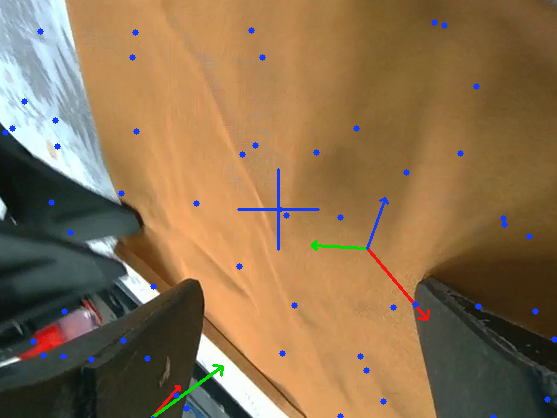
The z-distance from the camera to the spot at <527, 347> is 3.2 in.
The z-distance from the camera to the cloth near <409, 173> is 5.2 in.
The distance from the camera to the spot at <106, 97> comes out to 10.4 in.
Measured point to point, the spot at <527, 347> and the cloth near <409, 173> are 2.5 in apart.
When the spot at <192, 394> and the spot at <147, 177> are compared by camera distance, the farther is the spot at <192, 394>.
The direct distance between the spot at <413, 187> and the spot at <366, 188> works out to 0.7 in.
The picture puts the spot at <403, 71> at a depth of 4.7 in.
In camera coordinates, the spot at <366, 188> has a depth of 5.8 in.
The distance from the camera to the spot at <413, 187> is 5.2 in.
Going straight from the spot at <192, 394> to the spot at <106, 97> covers 10.9 in.
